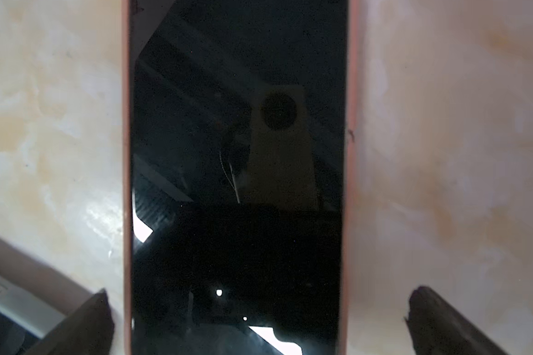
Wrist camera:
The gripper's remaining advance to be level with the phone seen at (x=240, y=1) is 5 centimeters.
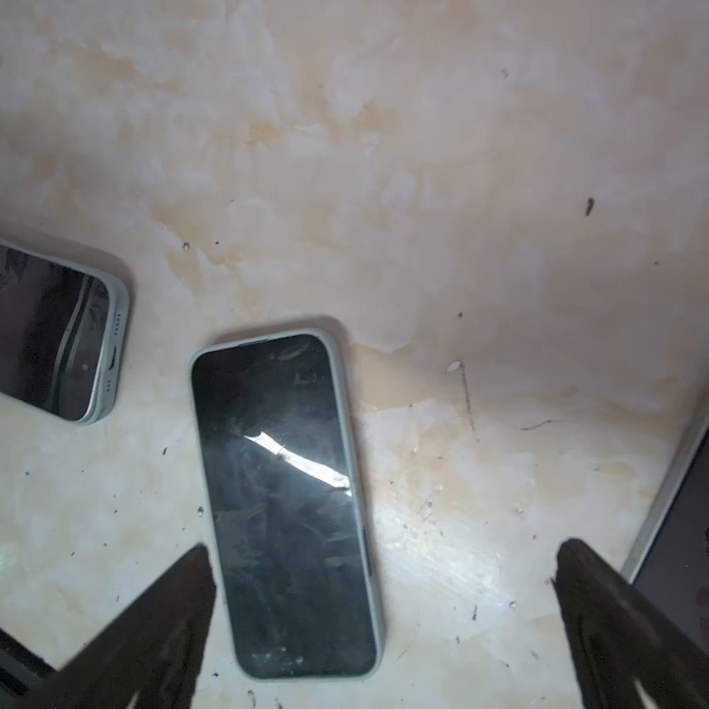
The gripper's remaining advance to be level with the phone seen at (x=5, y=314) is 13 centimeters.
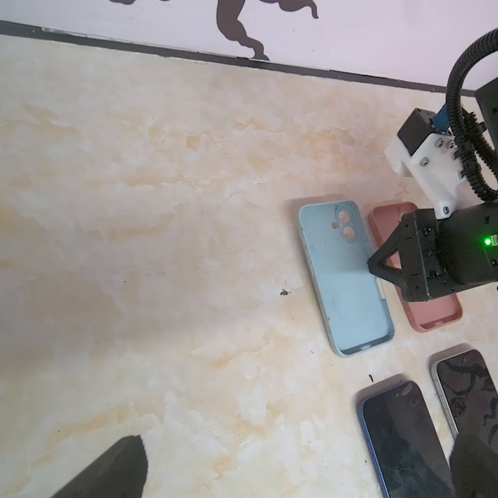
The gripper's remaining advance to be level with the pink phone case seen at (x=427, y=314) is 25 centimeters.
